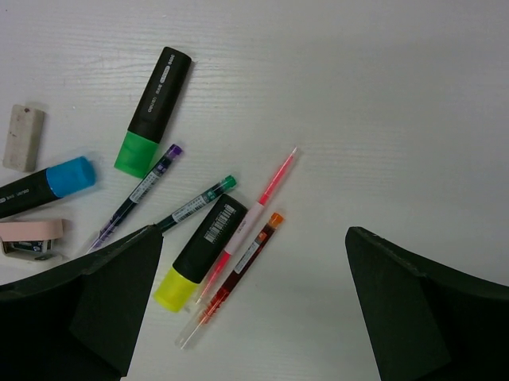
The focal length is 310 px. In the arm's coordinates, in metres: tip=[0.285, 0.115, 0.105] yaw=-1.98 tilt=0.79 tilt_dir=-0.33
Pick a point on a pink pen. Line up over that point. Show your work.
Pink pen: at (250, 220)
Where the gripper would land: (263, 206)
Gap right in the picture ~ -0.011 m
Gap up in the picture ~ -0.011 m
Picture right, in the arm's axes = (cos(yaw), sin(yaw)) = (cos(-1.98), sin(-1.98)) = (-0.398, -0.917)
Picture up, in the arm's axes = (-sin(yaw), cos(yaw)) = (0.917, -0.398)
Move = gap right * picture right + gap up * picture up = -0.011 * (-0.398, -0.917) + (-0.011) * (0.917, -0.398) = (-0.006, 0.014) m
Target = tip + move = (0.285, 0.115) + (-0.006, 0.014) = (0.279, 0.129) m
Distance to move = sqrt((-0.006)**2 + 0.014**2) = 0.015 m
Lined up already (within 0.02 m)? 0.015 < 0.02, so yes
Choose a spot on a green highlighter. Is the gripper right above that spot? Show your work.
Green highlighter: at (147, 126)
Where the gripper would land: (263, 206)
Gap right in the picture ~ -0.089 m
Gap up in the picture ~ 0.063 m
Picture right, in the arm's axes = (cos(yaw), sin(yaw)) = (cos(-1.98), sin(-1.98)) = (-0.398, -0.917)
Picture up, in the arm's axes = (-sin(yaw), cos(yaw)) = (0.917, -0.398)
Move = gap right * picture right + gap up * picture up = -0.089 * (-0.398, -0.917) + 0.063 * (0.917, -0.398) = (0.093, 0.057) m
Target = tip + move = (0.285, 0.115) + (0.093, 0.057) = (0.378, 0.172) m
Distance to move = sqrt(0.093**2 + 0.057**2) = 0.109 m
Lined up (within 0.02 m)? 0.109 >= 0.02, so no
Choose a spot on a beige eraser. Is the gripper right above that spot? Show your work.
Beige eraser: at (27, 119)
Where the gripper would land: (263, 206)
Gap right in the picture ~ -0.192 m
Gap up in the picture ~ 0.071 m
Picture right, in the arm's axes = (cos(yaw), sin(yaw)) = (cos(-1.98), sin(-1.98)) = (-0.398, -0.917)
Picture up, in the arm's axes = (-sin(yaw), cos(yaw)) = (0.917, -0.398)
Move = gap right * picture right + gap up * picture up = -0.192 * (-0.398, -0.917) + 0.071 * (0.917, -0.398) = (0.142, 0.148) m
Target = tip + move = (0.285, 0.115) + (0.142, 0.148) = (0.427, 0.263) m
Distance to move = sqrt(0.142**2 + 0.148**2) = 0.205 m
Lined up (within 0.02 m)? 0.205 >= 0.02, so no
